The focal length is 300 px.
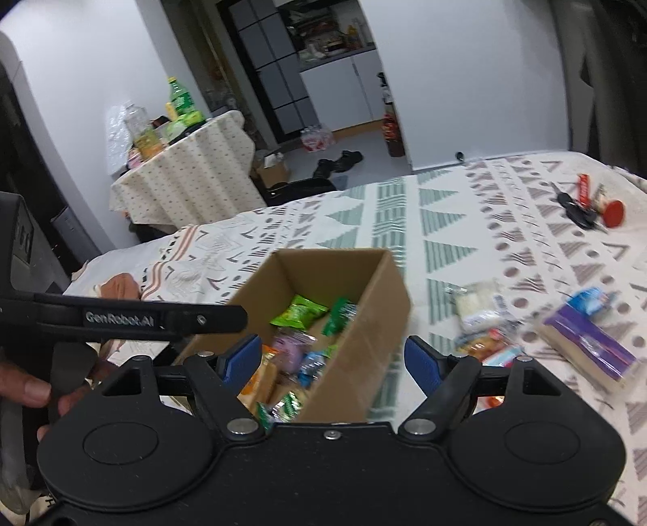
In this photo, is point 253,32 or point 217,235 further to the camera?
point 253,32

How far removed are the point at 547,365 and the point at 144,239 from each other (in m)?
1.722

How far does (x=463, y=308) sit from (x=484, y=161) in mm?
400

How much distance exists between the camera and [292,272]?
37.0 cm

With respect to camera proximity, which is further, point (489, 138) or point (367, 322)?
point (489, 138)

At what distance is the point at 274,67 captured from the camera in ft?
8.989

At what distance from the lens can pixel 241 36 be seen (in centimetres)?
250.2

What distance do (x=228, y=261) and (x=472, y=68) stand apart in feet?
4.465

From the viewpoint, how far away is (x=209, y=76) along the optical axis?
268.7 centimetres

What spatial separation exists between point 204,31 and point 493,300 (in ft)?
12.238

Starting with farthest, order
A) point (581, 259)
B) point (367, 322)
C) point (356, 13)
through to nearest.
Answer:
point (356, 13)
point (581, 259)
point (367, 322)

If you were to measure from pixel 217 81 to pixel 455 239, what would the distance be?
344.1cm

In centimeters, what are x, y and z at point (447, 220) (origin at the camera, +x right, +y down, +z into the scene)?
(18.2, -7.2, 44.9)

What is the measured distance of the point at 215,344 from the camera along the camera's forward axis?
0.288 m

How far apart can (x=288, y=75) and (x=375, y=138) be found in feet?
4.528

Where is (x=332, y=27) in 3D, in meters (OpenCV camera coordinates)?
(0.001, -2.359, 2.296)

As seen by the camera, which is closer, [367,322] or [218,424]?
[218,424]

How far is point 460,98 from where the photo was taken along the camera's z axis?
1.210 metres

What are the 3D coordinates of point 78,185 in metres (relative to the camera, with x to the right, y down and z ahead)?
(-1.458, -0.465, 1.225)

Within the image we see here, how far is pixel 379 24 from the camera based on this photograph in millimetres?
1046

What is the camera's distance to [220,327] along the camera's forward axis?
0.173 metres

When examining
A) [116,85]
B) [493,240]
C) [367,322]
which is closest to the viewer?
[367,322]

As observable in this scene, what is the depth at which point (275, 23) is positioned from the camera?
2.369 meters
